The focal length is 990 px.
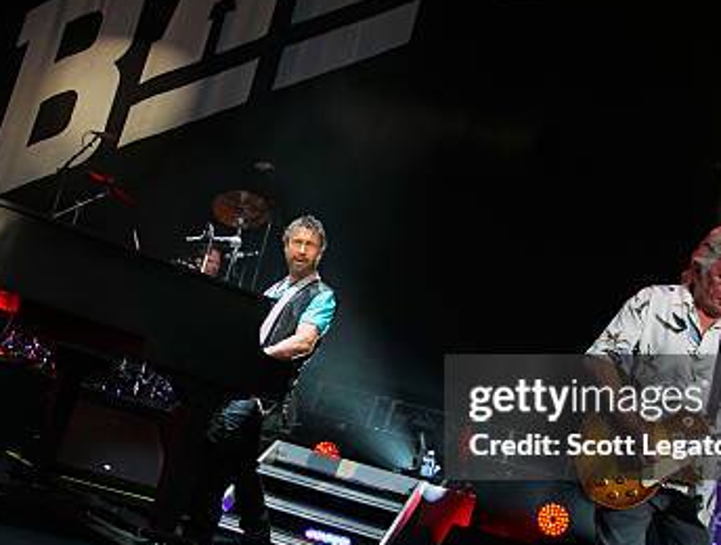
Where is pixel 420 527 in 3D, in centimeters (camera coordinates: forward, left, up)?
(550, -33, -141)

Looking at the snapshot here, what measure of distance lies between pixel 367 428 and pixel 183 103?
3.58 metres

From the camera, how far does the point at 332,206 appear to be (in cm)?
777

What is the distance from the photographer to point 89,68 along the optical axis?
8.89 meters

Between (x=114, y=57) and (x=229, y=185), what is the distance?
1840 millimetres

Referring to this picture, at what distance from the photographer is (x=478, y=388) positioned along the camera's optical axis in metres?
6.94

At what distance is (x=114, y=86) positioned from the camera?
882 cm

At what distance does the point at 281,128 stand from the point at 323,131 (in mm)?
394

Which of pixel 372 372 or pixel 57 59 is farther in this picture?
pixel 57 59

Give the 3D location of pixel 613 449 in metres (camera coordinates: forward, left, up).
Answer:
(2.88, -0.73, -0.51)

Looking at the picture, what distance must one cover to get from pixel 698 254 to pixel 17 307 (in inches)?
95.2

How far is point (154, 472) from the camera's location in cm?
570

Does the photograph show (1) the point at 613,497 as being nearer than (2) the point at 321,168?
Yes

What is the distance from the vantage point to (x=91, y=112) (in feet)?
28.8

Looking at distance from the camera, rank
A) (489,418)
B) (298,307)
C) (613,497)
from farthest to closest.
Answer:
(489,418) → (298,307) → (613,497)

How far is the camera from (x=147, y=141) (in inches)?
337

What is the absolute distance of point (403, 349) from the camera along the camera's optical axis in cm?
721

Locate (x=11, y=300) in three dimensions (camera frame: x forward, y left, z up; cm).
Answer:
(358, 128, -10)

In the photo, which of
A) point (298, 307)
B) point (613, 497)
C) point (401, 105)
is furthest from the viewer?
point (401, 105)

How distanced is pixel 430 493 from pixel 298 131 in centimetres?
369

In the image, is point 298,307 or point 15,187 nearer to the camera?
point 298,307

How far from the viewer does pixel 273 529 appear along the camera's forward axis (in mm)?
5184

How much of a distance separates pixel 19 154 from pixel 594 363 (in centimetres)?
703
